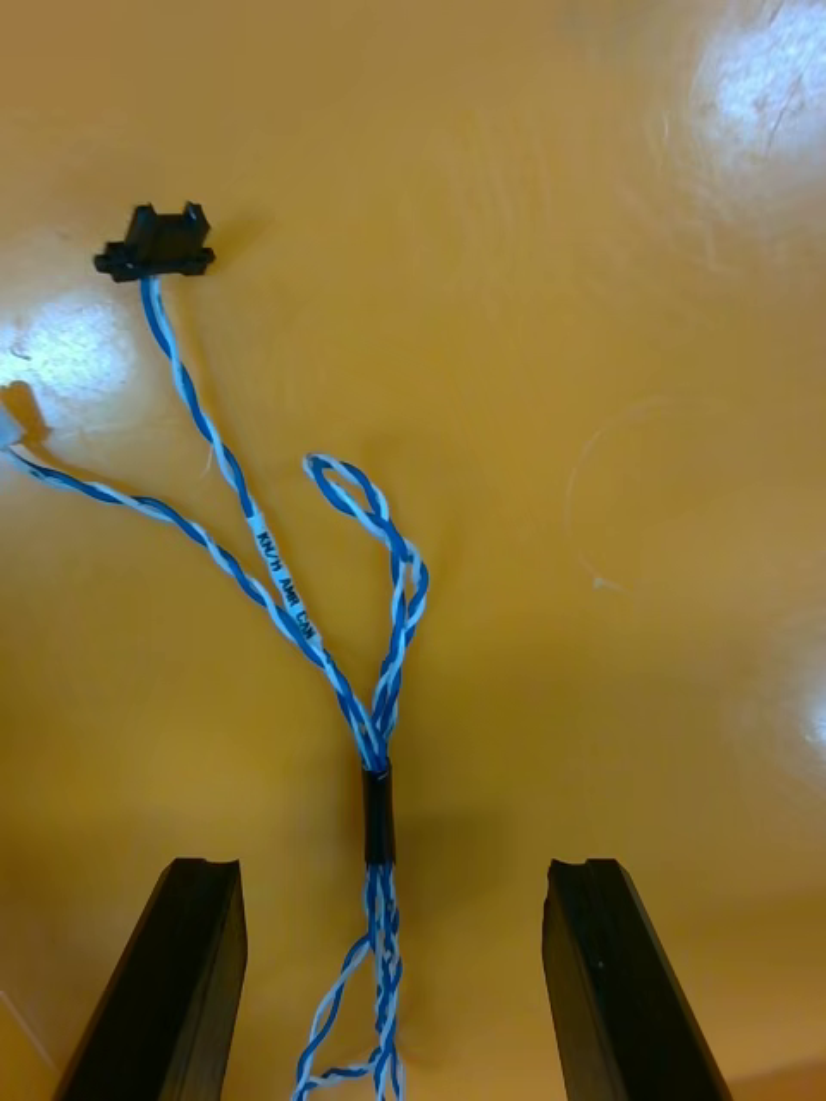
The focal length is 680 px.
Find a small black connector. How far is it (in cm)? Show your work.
Position in the image: (150, 243)
Opposite edges: (105, 246), (204, 236)
Apparent size = √((204 − 105)² + (246 − 236)²) = 100 px
Physical size ≈ 1.2 cm
Distance = focal length × physical size ÷ apparent size = 680 × 1.2 ÷ 100 = 8.2 cm
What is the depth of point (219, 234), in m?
0.093
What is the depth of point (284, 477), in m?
0.104
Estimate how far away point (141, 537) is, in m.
0.106
